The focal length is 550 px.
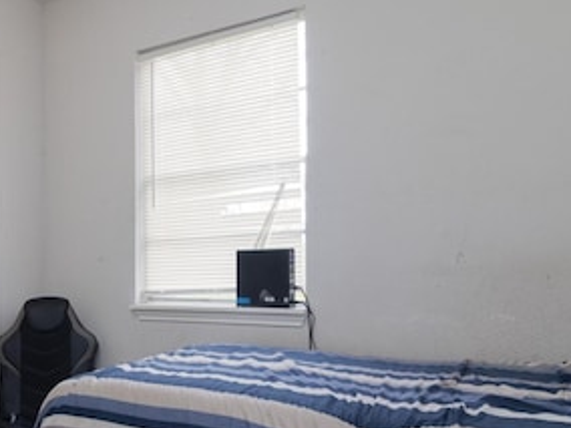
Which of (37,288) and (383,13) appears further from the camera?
(37,288)

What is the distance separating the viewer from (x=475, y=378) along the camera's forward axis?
180cm

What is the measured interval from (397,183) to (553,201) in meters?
0.56

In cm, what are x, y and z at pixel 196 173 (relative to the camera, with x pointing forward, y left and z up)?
(293, 49, 21)

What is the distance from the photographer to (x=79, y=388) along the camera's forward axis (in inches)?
63.9

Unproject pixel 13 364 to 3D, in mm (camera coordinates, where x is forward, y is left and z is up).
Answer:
(2683, 1452, -802)

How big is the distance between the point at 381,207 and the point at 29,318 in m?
1.92

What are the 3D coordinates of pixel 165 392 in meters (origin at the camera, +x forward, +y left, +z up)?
(1.53, 0.35, -0.52)

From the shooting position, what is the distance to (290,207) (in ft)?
8.82

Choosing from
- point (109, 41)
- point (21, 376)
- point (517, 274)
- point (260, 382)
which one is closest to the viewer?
point (260, 382)

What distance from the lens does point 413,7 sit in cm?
250

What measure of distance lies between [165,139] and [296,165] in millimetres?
805

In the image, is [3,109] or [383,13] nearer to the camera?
[383,13]

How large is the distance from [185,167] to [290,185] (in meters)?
0.62

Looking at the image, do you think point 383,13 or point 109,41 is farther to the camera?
point 109,41

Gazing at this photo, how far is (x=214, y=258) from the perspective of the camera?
2.85m

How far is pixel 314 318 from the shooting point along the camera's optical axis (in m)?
2.53

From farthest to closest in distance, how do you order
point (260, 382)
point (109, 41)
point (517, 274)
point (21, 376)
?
point (109, 41)
point (21, 376)
point (517, 274)
point (260, 382)

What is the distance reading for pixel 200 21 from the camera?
2920 millimetres

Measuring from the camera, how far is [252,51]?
9.33 ft

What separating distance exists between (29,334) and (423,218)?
207cm

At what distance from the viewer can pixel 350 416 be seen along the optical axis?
1395mm

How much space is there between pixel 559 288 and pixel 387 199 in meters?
0.71
